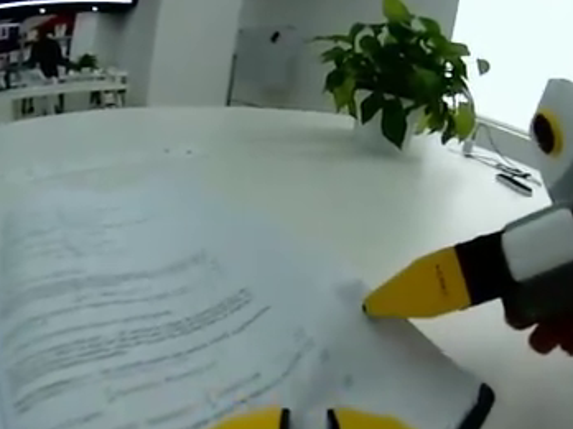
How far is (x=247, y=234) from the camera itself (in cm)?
25.3

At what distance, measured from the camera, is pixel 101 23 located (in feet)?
17.078

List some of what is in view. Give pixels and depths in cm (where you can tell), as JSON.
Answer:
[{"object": "potted plant", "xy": [402, 71]}, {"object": "printed page", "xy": [144, 314], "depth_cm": 15.4}]

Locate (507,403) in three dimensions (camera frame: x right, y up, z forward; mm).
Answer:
(115, -96, 133)

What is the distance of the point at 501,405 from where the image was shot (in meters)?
0.132

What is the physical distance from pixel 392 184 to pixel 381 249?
0.735ft

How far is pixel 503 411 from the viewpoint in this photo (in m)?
0.128

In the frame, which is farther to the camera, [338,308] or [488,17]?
[488,17]

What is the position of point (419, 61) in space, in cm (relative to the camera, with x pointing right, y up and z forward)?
(27.4, 33.4, 65.1)

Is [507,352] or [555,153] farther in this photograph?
[507,352]

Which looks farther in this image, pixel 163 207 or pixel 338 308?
pixel 163 207

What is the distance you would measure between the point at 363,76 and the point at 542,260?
2.190 feet

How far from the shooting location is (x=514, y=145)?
1.797 meters

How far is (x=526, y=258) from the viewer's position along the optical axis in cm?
10.5

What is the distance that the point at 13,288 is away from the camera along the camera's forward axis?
0.148 metres

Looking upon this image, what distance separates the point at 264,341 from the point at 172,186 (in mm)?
238

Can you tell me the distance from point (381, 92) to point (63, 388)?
70.3 cm

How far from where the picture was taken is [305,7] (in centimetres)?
289.9
